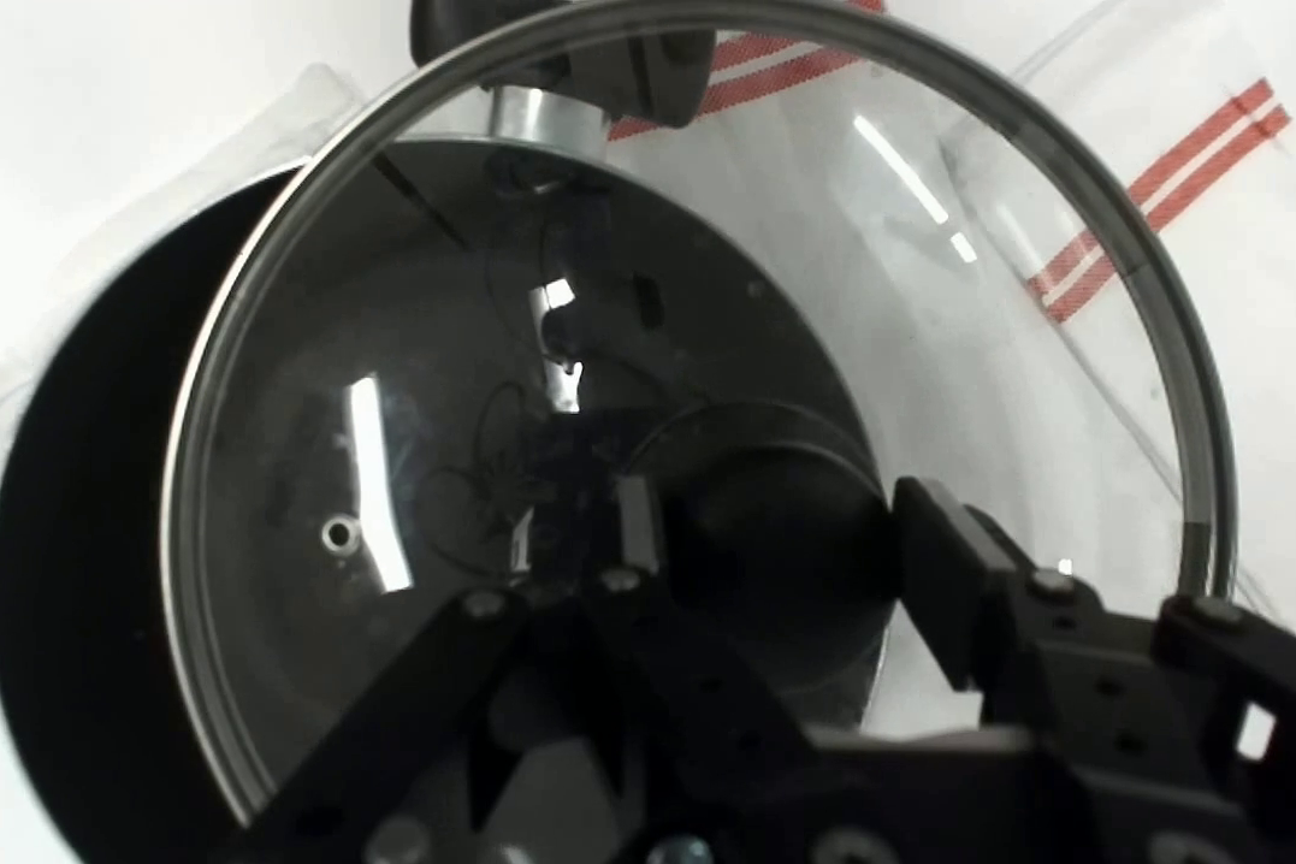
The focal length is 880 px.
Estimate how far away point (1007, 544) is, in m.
0.143
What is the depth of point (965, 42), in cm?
36.3
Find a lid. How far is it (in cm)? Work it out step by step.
Position in the image: (560, 296)
Edges: (171, 443), (1188, 303)
Size in pixels = √((1188 - 171)² + (443 - 303)²) = 1027 px
Physical size ≈ 24.1 cm
Depth = focal length × physical size / size in pixels = 880 × 24.1 / 1027 = 20.7 cm
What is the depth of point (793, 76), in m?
0.350
